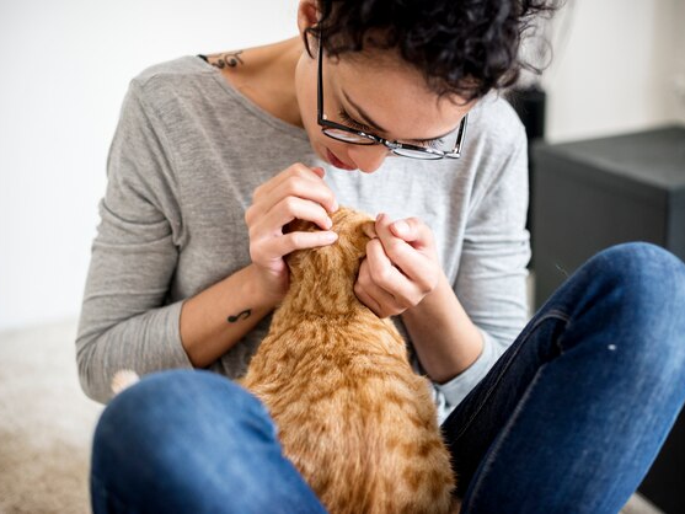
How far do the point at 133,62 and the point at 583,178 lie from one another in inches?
54.0

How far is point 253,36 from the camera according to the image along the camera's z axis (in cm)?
246

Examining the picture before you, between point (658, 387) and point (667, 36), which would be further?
point (667, 36)

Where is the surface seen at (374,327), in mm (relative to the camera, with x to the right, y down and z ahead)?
(42, 93, 1029)

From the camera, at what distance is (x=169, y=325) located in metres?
1.11

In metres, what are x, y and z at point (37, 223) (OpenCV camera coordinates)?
(-0.95, -0.11, 2.43)

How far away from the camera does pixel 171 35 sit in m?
2.35

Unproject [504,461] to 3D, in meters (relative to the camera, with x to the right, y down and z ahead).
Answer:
(0.18, 0.22, 0.85)

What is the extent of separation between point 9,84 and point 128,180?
1370 millimetres

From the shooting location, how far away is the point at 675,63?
294 cm

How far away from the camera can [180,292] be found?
1.23 meters

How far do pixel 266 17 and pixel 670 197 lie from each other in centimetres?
131

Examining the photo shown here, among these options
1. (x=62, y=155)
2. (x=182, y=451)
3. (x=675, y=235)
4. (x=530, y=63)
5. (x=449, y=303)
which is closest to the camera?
(x=182, y=451)

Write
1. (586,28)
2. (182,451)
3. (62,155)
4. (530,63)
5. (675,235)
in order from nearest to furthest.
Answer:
1. (182,451)
2. (530,63)
3. (675,235)
4. (62,155)
5. (586,28)

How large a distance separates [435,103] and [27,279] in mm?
2016

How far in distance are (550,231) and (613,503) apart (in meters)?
1.66

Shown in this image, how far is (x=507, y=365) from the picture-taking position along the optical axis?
0.94 meters

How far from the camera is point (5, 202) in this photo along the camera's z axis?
237 cm

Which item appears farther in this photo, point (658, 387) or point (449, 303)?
point (449, 303)

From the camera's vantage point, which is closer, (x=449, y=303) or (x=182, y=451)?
(x=182, y=451)

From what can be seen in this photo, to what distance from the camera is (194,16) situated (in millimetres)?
2365

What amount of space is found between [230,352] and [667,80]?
240cm

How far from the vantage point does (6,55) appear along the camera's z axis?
87.2 inches
